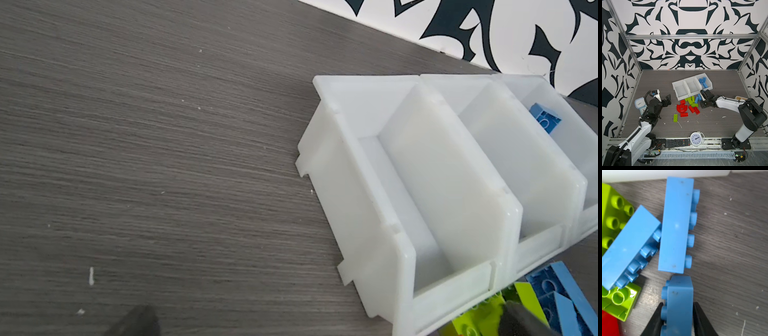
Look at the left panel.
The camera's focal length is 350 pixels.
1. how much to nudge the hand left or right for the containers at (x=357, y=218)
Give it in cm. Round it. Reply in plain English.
Taken left-right from the claw, the containers at (x=357, y=218) is located 3cm right.
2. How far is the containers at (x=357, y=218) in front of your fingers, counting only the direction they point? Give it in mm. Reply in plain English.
Only counting the approach direction, the containers at (x=357, y=218) is forward of the fingertip plane by 134mm.
